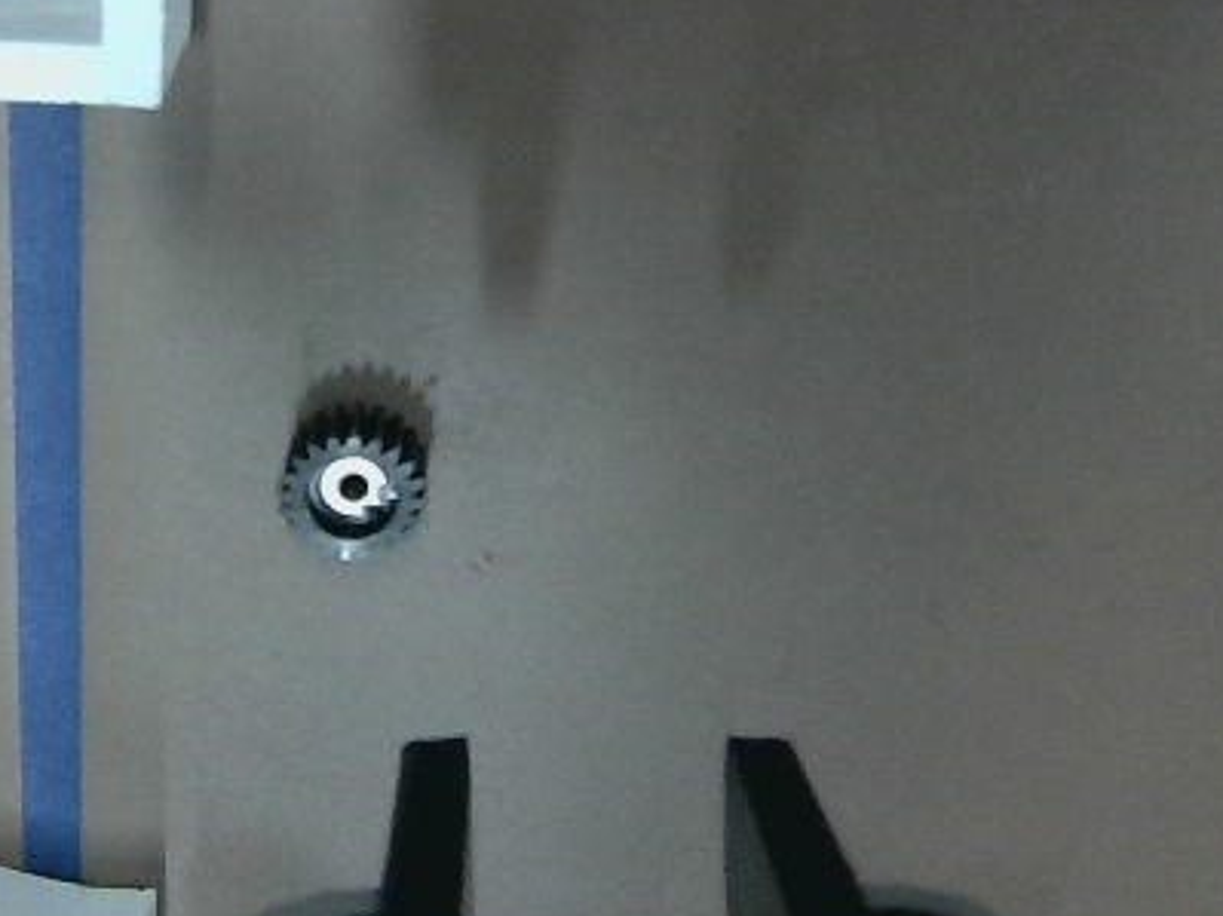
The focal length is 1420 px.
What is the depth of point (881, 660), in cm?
23.4
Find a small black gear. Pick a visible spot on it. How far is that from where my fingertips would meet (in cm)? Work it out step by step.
Where the fingertips would meet: pixel (596, 827), depth ≈ 16.0 cm
Small black gear: pixel (350, 482), depth ≈ 20.9 cm
Ahead = object depth - fingertip depth = 20.9 - 16.0 = 4.9 cm
Right of the fingertips ≈ -3.2 cm
Down from the fingertips ≈ -3.3 cm
Straight-line distance = √(ahead² + right² + down²) = √(4.9² + (-3.2)² + (-3.3)²) = 6.7 cm
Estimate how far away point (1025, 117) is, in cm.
19.7
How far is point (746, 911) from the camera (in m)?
0.144
